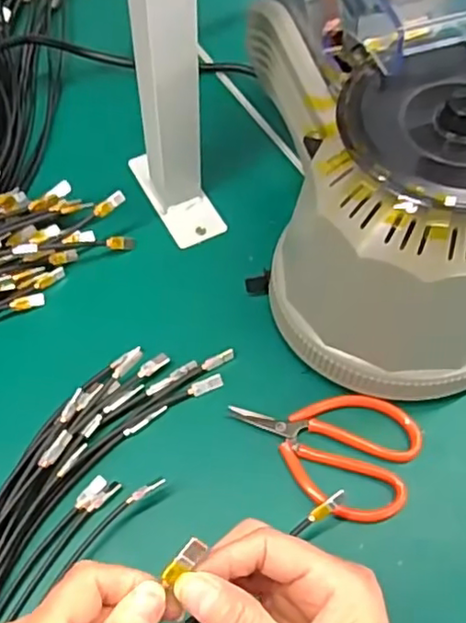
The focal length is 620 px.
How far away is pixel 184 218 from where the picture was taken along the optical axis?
487 mm

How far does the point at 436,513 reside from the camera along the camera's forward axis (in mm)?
362

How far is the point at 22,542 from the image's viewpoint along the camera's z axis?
13.22 inches

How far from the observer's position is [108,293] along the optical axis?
454 millimetres

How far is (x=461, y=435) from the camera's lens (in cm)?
38.2

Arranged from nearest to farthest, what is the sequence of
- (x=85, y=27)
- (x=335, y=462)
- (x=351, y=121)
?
(x=351, y=121) → (x=335, y=462) → (x=85, y=27)

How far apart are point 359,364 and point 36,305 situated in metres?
0.226

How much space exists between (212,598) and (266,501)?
142 millimetres

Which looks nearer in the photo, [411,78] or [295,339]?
[411,78]

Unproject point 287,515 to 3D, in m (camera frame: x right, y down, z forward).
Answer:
(0.032, 0.120, 0.351)

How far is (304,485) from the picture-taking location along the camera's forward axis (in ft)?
1.184

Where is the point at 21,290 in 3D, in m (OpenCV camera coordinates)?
(-0.149, -0.013, 0.439)

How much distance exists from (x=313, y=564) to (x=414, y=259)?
16.2cm

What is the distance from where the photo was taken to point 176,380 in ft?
1.318

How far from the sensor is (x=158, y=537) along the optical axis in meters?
0.347

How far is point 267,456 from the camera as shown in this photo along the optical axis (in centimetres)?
37.4

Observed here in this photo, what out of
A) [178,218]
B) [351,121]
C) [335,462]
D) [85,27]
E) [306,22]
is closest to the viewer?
[351,121]

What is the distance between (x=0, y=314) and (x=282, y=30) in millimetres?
262

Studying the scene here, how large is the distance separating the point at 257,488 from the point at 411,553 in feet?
0.314

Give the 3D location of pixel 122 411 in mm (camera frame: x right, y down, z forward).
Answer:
(-70, 64, 387)

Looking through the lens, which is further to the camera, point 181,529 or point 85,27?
point 85,27

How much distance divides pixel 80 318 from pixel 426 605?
0.958 feet
